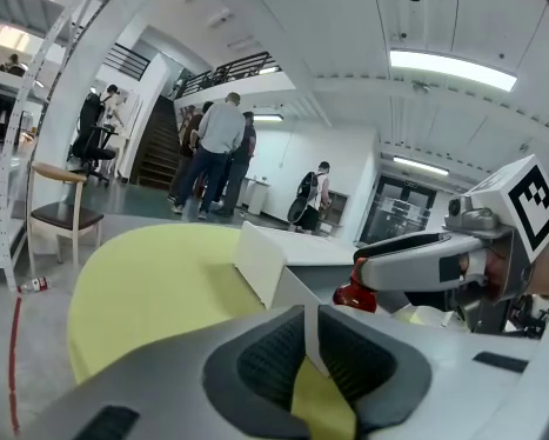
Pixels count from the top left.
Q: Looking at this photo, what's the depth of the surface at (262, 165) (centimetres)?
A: ~440 cm
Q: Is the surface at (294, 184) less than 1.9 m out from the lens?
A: no
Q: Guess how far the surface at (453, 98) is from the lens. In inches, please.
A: ~49 in
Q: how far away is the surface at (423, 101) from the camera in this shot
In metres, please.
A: ~1.55 m
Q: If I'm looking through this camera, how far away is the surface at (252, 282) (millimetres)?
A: ~261 mm
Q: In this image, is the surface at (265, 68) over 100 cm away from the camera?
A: yes
